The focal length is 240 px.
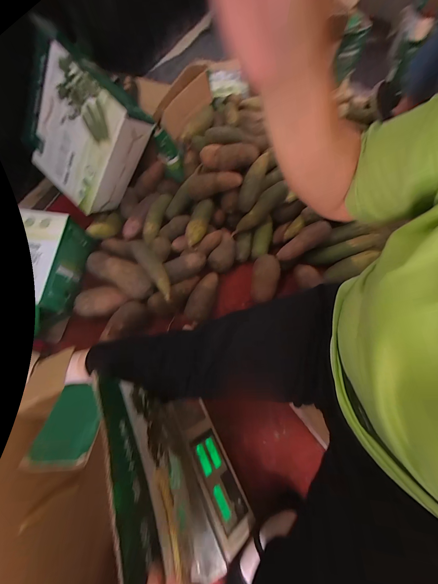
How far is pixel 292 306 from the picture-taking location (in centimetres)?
43.1

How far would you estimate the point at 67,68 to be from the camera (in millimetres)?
634

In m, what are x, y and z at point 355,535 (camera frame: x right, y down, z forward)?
(0.198, 0.353, 0.342)

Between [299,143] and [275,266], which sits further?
[275,266]

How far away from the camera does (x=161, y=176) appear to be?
0.86 metres

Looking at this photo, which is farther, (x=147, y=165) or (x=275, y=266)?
(x=147, y=165)

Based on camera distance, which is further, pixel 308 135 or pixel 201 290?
pixel 201 290

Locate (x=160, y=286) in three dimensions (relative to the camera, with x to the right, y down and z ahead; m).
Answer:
(-0.166, -0.017, 0.673)

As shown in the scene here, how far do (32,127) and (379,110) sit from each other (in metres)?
1.46

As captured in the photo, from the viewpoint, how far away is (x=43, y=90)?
2.284 ft

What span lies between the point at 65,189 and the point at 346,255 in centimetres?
95.7

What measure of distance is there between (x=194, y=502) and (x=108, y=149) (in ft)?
2.97

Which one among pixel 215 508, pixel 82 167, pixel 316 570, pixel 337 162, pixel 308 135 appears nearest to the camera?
pixel 308 135

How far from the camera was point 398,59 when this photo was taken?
1.16 m

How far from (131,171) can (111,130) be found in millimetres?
120

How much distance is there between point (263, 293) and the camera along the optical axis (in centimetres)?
69.5

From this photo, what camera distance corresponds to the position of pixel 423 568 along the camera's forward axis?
292 mm

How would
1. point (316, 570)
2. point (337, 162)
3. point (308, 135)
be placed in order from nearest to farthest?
point (308, 135)
point (337, 162)
point (316, 570)

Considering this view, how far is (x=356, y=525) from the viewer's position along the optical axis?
1.153 feet

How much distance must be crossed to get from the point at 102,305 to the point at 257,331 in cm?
47.1

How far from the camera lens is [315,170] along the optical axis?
248mm

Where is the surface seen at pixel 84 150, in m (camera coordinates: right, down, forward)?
(-0.414, -0.437, 0.725)

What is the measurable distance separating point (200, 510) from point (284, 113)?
0.63 metres
